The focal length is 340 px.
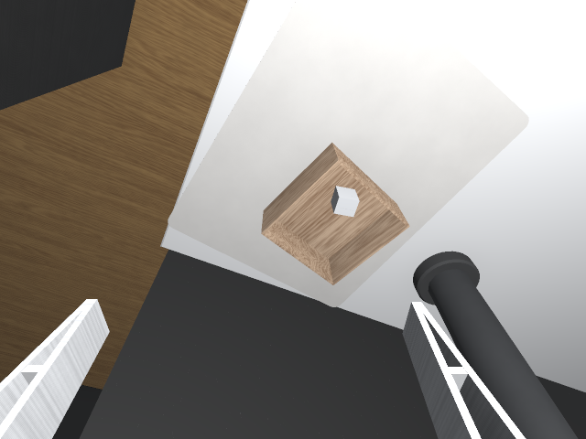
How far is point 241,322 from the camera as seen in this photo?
89.3 centimetres

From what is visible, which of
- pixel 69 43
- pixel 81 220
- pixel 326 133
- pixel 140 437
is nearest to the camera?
pixel 326 133

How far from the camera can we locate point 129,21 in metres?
0.928

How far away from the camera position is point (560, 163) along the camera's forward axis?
0.419m

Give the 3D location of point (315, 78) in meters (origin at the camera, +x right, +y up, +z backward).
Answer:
(0.024, 0.149, -0.359)

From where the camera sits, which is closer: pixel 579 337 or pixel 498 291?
pixel 498 291

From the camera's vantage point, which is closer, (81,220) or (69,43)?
(69,43)

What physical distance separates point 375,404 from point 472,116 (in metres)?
0.774

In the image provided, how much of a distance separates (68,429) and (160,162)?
1.426 m

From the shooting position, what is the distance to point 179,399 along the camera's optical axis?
0.670 metres

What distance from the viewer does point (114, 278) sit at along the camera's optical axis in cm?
142.1

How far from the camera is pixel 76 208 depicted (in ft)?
4.077

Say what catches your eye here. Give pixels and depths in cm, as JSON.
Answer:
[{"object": "bin", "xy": [325, 230], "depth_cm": 45.8}, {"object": "block", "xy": [344, 201], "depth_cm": 40.1}]

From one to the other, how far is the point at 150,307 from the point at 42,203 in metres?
0.755

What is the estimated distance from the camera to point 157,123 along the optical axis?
1.087 metres

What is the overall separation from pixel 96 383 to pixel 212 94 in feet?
5.448

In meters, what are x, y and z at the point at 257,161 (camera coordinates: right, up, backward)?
(-0.042, 0.069, -0.407)

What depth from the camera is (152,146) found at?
1127 millimetres
